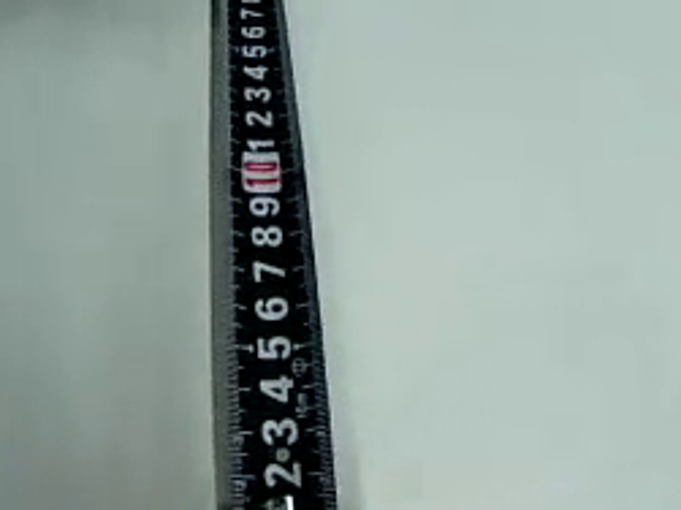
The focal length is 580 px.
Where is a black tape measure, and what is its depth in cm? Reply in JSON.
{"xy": [278, 473], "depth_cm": 12.0}
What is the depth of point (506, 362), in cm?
14.2
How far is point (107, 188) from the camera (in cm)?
17.0
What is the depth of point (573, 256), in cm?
15.4
